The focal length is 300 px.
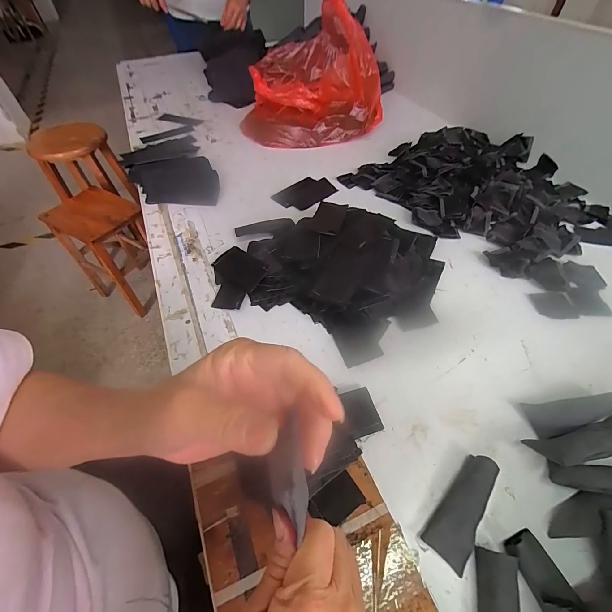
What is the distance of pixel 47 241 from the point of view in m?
1.813

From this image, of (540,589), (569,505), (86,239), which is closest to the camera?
(540,589)

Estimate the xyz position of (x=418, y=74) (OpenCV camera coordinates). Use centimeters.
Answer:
(48.9, -100.8, 131.1)

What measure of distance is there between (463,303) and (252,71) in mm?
852

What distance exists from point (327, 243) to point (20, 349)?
0.378 meters

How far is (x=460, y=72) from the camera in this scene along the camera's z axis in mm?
1154

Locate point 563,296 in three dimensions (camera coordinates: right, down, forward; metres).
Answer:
(0.411, -0.015, 0.480)

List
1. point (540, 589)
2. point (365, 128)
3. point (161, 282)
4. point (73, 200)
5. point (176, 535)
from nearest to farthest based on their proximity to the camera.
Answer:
1. point (540, 589)
2. point (176, 535)
3. point (161, 282)
4. point (365, 128)
5. point (73, 200)

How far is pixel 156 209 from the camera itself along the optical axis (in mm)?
651

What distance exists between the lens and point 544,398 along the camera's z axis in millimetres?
379

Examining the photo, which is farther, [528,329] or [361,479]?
[528,329]

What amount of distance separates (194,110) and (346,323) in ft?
3.163

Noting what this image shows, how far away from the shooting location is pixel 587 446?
1.042 ft

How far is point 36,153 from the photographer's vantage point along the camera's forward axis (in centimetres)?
122.3

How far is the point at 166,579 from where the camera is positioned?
0.299m

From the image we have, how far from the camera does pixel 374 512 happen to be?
30.4 centimetres

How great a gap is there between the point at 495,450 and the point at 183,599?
0.380m

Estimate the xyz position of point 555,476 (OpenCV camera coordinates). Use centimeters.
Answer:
(26.2, 17.9, 31.6)

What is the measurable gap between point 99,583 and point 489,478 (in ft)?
1.215

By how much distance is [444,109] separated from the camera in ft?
4.345

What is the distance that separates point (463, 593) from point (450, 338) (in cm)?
27.7

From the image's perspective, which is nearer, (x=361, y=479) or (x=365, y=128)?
(x=361, y=479)

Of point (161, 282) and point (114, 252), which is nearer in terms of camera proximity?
point (161, 282)
